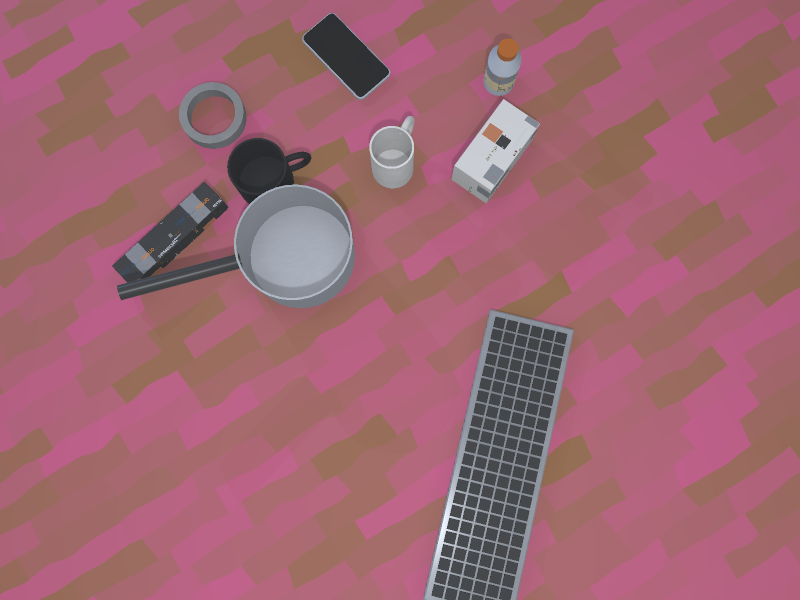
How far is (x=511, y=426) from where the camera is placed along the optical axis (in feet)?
3.64

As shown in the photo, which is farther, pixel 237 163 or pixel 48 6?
pixel 48 6

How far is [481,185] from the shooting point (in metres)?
1.12

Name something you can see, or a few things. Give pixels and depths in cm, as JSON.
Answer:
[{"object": "bottle", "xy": [502, 67], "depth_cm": 112.4}]

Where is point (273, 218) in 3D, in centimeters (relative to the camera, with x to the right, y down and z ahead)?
(-19.8, -12.8, 117.3)

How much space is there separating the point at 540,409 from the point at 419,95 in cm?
53.2

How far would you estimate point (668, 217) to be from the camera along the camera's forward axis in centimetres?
117.5

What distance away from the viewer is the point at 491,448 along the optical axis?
1107 mm

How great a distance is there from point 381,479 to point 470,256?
365 mm

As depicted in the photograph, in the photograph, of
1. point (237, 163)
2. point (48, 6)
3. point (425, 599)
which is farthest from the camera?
point (48, 6)

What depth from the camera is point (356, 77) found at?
1.21m

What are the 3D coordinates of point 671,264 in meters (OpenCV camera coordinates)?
(0.421, -0.055, 1.163)

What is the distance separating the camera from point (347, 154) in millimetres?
1194

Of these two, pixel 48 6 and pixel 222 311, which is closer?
pixel 222 311

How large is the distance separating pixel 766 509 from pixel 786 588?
0.11 meters

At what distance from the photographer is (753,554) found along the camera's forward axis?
1.09 m

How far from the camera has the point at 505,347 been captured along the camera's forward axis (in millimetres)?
1127

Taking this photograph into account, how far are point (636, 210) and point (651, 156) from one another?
0.09m
